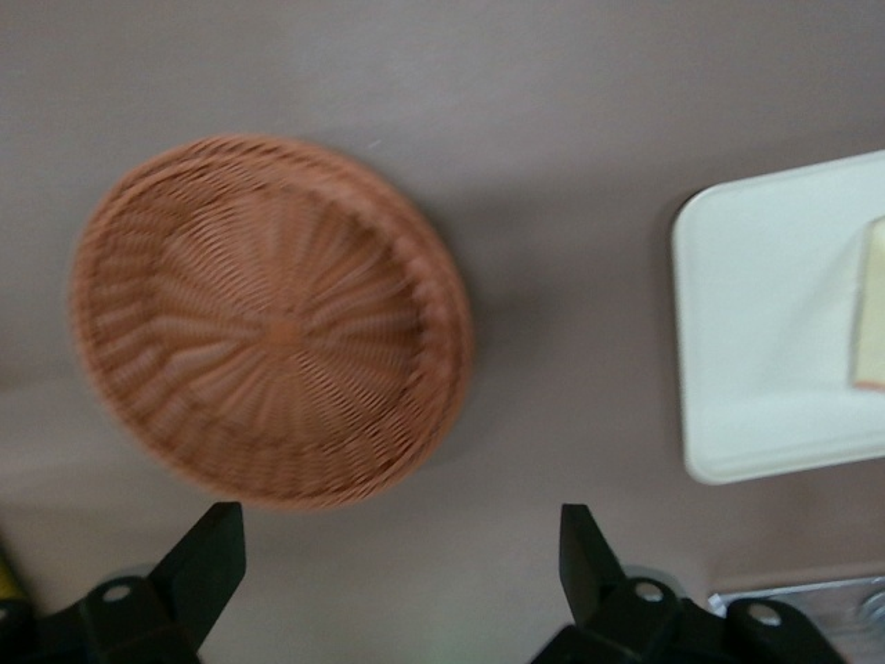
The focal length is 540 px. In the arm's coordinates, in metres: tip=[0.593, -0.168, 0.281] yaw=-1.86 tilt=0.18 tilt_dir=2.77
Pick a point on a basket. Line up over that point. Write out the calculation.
Basket: at (271, 314)
Going straight down, the gripper lands at: (432, 300)
Error right in the image ≈ -0.129 m
Error up in the image ≈ -0.019 m
Image right, in the arm's axes = (cos(yaw), sin(yaw)) = (cos(-1.86), sin(-1.86)) = (-0.285, -0.958)
Image up, in the arm's axes = (-sin(yaw), cos(yaw)) = (0.958, -0.285)
Move = error right * image right + error up * image up = -0.129 * (-0.285, -0.958) + (-0.019) * (0.958, -0.285) = (0.019, 0.129) m
Goal = tip + move = (0.593, -0.168) + (0.019, 0.129) = (0.612, -0.039) m
Distance to move = sqrt(0.019^2 + 0.129^2) = 0.130 m
Already lined up (within 0.02 m)? 0.130 >= 0.02, so no
